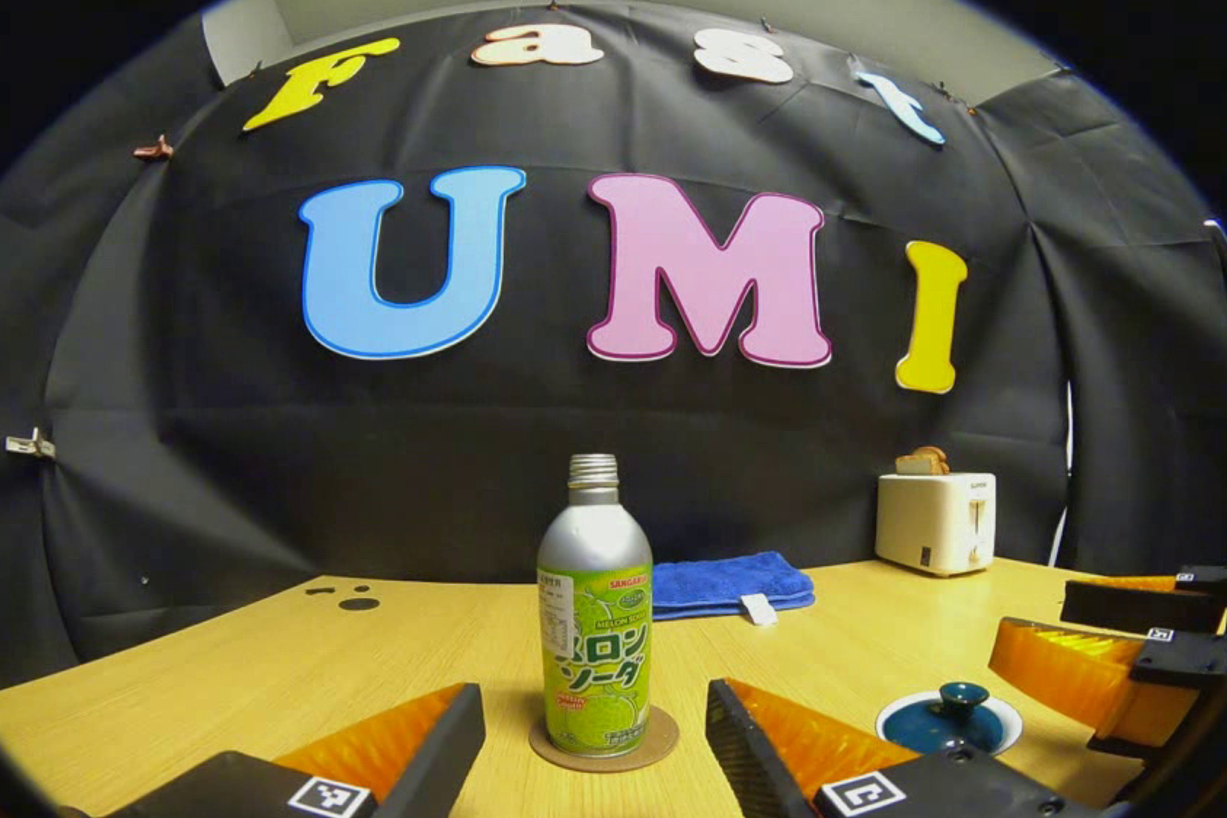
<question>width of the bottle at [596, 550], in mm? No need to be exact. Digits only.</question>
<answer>48</answer>
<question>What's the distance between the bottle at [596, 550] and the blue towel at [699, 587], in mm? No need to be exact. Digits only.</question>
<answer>331</answer>
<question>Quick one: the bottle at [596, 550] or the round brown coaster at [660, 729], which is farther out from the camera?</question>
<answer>round brown coaster</answer>
